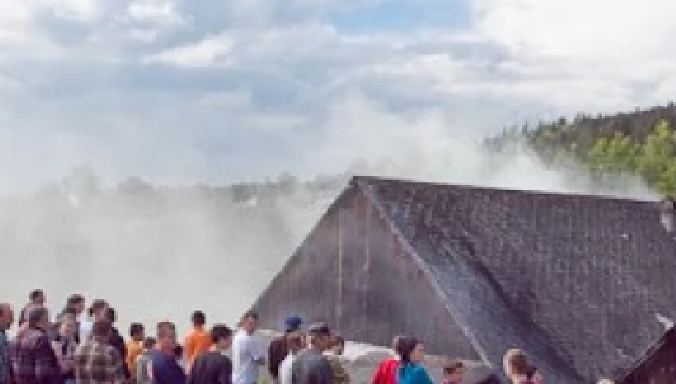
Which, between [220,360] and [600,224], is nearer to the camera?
[220,360]

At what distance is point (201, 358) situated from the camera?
40.3 ft

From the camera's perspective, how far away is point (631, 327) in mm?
24038

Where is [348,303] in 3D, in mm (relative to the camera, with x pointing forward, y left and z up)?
(22788, -198, -2082)

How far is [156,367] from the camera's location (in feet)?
39.9

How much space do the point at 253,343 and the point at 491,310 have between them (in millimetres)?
7364

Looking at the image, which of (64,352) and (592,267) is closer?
(64,352)

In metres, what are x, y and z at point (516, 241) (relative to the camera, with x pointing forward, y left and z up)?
(24.03, -3.52, -0.98)

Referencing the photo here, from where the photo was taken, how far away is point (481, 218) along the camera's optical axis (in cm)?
2396

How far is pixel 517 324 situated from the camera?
21766 millimetres

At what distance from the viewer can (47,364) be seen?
12543mm

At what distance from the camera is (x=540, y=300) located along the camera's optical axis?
2292 cm

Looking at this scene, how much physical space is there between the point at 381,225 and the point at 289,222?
3029 centimetres

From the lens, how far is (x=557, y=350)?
21972 mm

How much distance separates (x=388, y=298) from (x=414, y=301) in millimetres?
682

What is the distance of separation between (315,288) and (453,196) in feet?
10.7

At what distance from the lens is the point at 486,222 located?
23965 mm

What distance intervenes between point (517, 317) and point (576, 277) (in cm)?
282

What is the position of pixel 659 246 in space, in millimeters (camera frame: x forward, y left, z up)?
(27429, -7290, -1236)

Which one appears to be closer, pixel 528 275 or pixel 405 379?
pixel 405 379

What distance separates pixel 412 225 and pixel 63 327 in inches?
364
